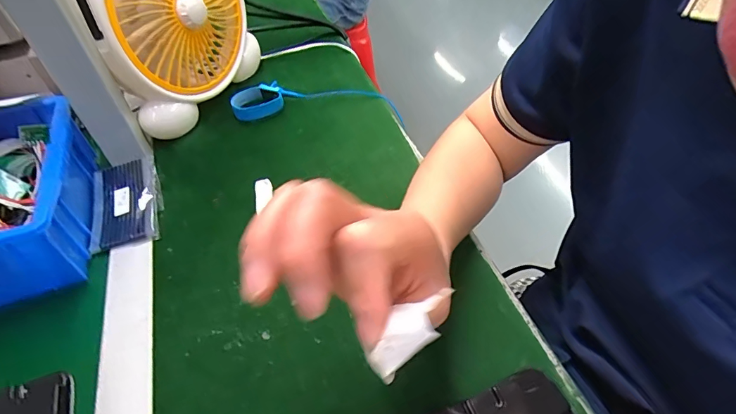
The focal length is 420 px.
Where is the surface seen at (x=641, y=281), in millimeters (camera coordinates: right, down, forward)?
(178, 48, 273)

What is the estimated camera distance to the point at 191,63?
1.908 ft

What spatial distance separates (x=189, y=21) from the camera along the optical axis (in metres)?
0.476

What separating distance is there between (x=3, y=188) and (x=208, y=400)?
10.57 inches

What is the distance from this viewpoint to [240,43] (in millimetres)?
578

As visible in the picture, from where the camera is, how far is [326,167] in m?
0.472

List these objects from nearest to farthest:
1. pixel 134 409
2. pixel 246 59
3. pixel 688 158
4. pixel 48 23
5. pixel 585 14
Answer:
pixel 688 158 < pixel 585 14 < pixel 134 409 < pixel 48 23 < pixel 246 59

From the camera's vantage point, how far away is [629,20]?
245 millimetres

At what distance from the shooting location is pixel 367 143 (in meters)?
0.494

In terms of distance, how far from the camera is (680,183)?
0.231 metres

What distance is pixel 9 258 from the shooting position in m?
0.349

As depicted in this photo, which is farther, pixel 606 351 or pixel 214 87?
pixel 214 87

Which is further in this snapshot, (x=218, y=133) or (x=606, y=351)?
(x=218, y=133)

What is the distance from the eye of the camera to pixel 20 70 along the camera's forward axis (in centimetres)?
47.1

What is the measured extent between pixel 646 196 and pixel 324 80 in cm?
48.4

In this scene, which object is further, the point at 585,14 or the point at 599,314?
the point at 599,314

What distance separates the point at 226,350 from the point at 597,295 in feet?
0.979

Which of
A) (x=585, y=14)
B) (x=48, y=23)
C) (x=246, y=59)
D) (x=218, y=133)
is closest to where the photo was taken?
(x=585, y=14)

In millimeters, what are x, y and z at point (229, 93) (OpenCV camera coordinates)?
(-185, -151, 560)

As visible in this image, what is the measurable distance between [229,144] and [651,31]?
424 mm

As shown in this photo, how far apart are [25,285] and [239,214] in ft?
0.633

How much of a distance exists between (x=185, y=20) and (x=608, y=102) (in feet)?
1.433

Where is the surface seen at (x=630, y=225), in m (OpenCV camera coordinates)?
(0.172, 0.012, 0.274)
